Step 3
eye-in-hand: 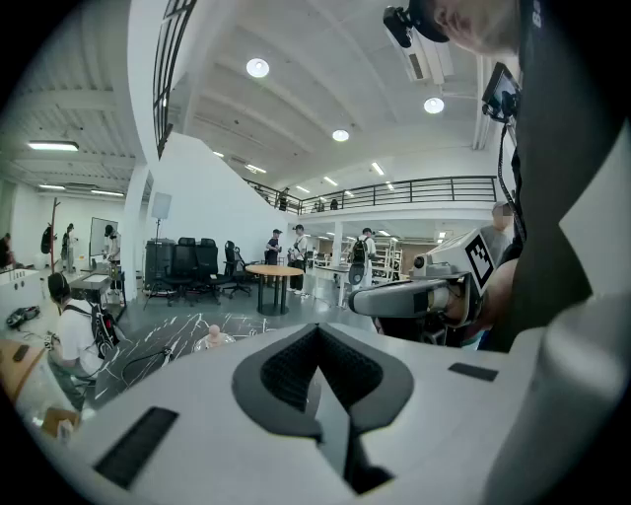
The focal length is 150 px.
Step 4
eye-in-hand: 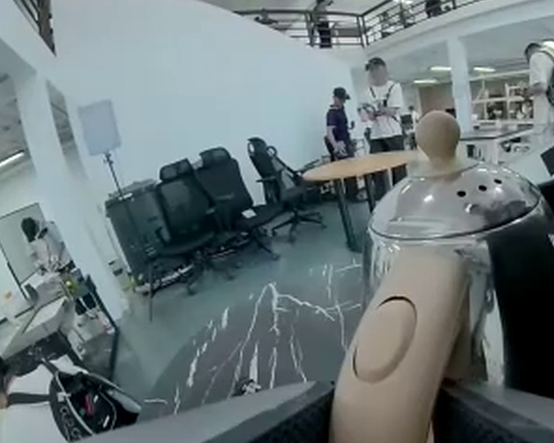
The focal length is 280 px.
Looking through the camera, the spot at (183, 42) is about 3.5 m away.
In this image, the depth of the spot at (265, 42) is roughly 4.0 m.
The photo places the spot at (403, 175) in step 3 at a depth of 5.3 m.
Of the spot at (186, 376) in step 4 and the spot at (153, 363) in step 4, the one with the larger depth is the spot at (153, 363) in step 4.
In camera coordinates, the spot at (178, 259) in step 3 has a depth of 2.2 m.
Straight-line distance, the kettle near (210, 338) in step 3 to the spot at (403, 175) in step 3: 7.2 m.
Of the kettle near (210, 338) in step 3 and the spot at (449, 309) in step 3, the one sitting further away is the kettle near (210, 338) in step 3.
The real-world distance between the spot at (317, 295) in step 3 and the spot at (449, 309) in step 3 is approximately 3.8 m.
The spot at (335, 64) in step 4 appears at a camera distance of 4.6 m.
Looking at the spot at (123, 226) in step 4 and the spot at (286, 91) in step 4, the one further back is the spot at (286, 91) in step 4.
